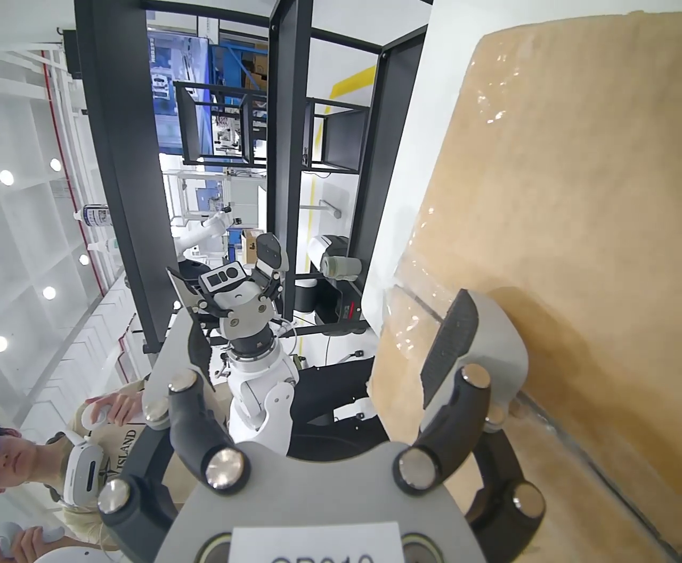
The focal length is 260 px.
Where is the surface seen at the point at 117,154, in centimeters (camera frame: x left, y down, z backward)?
(38.1, -22.1, -43.5)

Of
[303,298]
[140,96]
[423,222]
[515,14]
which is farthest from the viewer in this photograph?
[303,298]

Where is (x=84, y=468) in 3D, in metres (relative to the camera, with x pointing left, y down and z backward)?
(0.641, 0.490, -0.614)

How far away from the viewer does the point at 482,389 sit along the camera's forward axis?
0.066 m

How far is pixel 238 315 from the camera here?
1.034 feet

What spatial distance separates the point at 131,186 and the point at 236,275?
33.8 cm

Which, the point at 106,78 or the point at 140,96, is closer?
the point at 106,78

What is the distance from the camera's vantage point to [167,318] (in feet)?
2.210

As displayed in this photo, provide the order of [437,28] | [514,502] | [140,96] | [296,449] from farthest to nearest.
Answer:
1. [296,449]
2. [140,96]
3. [437,28]
4. [514,502]

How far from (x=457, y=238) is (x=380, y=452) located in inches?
4.28

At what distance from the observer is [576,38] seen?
7.3 centimetres

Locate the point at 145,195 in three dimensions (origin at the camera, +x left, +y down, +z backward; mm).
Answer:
(417, -184, -561)

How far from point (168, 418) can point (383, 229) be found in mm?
458

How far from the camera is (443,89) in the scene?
1.052 ft

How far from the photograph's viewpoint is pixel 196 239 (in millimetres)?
1352

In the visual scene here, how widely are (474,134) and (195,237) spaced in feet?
4.820

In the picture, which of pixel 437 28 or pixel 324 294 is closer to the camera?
pixel 437 28

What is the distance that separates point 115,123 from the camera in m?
0.426

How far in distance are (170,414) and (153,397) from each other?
0.014 metres

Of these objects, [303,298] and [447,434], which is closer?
[447,434]

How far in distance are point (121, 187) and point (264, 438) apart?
498 mm

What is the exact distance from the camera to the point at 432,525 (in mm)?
50

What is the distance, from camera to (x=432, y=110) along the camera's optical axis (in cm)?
34.3
